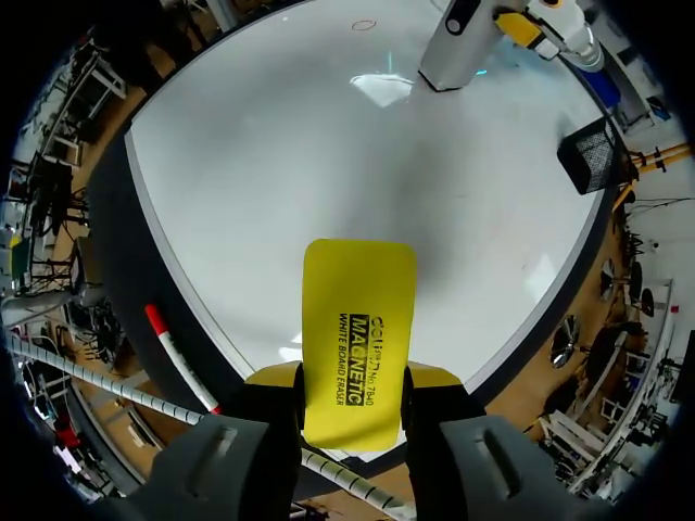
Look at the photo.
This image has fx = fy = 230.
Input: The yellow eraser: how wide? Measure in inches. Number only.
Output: 1.8
